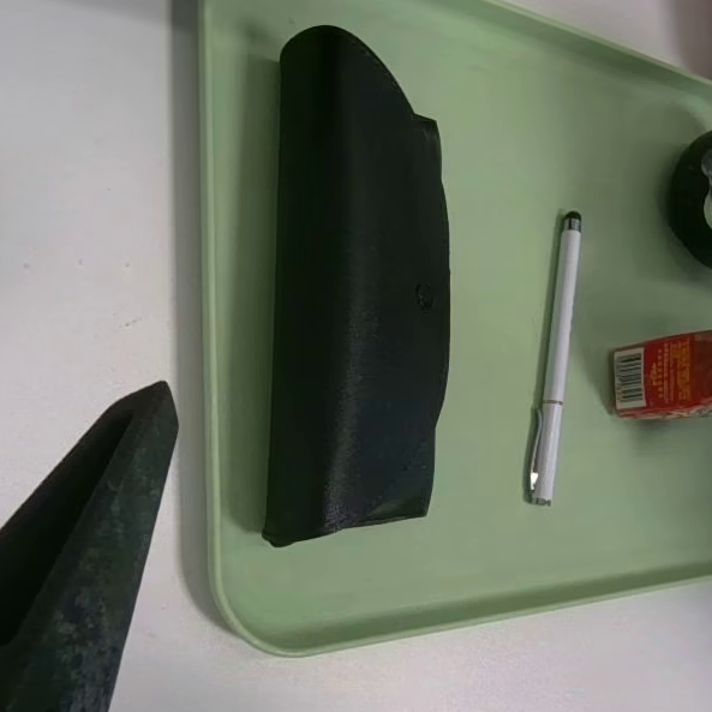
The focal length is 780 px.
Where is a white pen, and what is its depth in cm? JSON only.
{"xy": [558, 348], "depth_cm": 35.5}
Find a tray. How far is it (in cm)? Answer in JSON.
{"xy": [569, 118], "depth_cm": 37.3}
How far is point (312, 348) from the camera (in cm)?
25.9
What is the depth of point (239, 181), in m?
0.280
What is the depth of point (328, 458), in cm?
25.4
